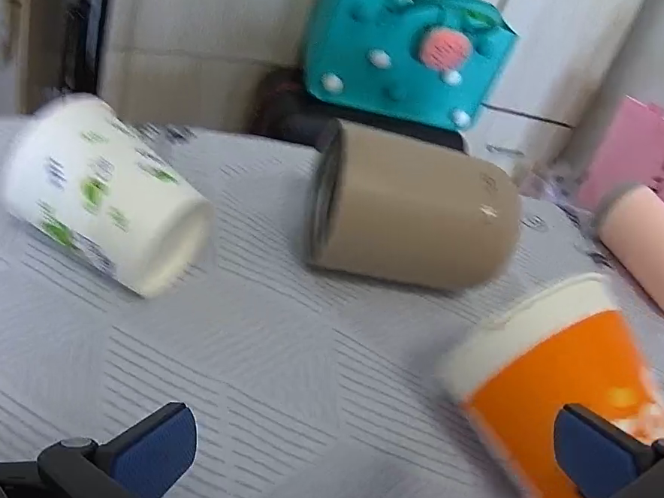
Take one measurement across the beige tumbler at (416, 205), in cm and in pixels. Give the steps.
Real span ≈ 7.6 cm
Opposite edges: (401, 285), (429, 143)
Span in pixels = √((429 − 401)² + (285 − 143)²) = 145 px
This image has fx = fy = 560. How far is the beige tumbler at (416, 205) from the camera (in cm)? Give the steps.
Depth = focal length × real span ÷ span in pixels = 560 × 7.6 ÷ 145 = 29.4 cm
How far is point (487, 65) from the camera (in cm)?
83.3
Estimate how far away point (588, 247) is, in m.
0.441
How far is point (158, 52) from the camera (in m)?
0.858
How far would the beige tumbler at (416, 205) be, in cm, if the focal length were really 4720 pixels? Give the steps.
Depth = focal length × real span ÷ span in pixels = 4720 × 7.6 ÷ 145 = 247.4 cm
